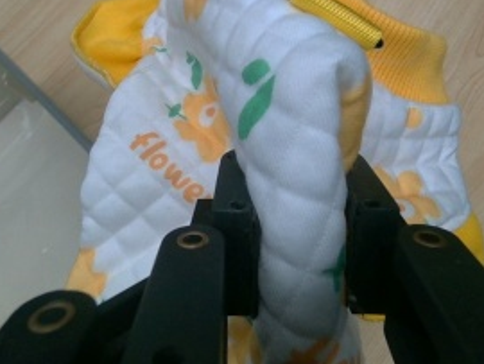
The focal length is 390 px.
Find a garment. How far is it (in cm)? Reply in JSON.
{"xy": [276, 112], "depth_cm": 7.5}
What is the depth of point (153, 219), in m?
0.12
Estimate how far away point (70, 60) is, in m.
0.36
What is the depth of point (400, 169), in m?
0.12
